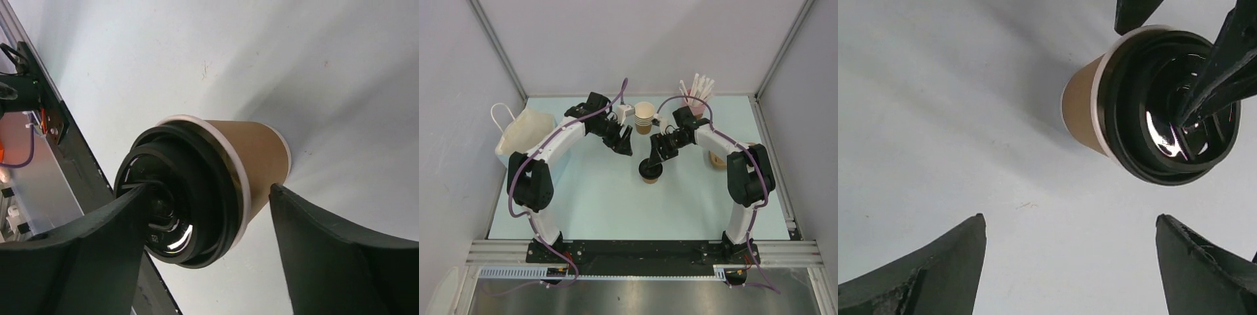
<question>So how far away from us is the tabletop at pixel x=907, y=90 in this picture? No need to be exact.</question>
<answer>265mm</answer>
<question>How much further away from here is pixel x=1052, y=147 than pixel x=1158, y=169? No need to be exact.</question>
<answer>88mm</answer>
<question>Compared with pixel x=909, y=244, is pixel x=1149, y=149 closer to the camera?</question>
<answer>yes</answer>
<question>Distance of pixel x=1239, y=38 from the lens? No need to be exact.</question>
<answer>144mm</answer>
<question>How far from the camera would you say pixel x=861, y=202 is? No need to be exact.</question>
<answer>259mm</answer>
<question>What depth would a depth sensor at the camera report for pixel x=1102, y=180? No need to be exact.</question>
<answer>317mm</answer>
